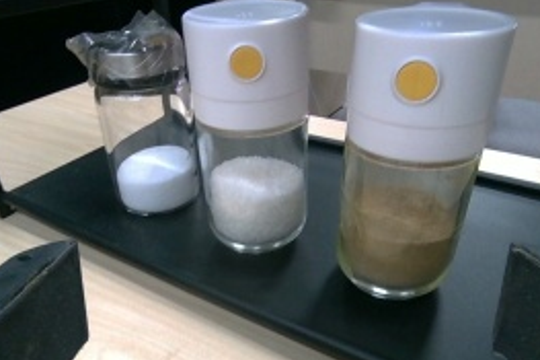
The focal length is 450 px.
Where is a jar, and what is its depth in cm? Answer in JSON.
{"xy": [247, 46], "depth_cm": 19.0}
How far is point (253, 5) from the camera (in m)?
0.220
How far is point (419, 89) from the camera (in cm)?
16.2
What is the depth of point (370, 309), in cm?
22.7
